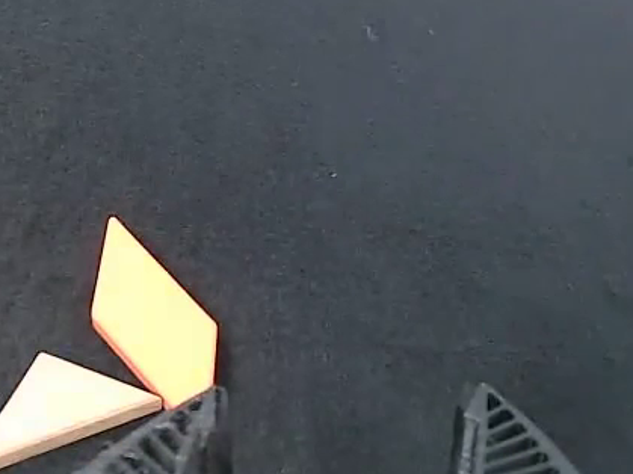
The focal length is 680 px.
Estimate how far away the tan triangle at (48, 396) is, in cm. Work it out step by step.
Actual size ≈ 2.4 cm
Edges: (35, 358), (66, 445)
Size in the image = √((66 - 35)² + (445 - 358)²) = 92 px
Depth = focal length · actual size / size in the image = 680 · 2.4 / 92 = 17.7 cm
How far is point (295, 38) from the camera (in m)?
0.252
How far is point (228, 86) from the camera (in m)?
0.236
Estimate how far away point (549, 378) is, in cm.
19.5
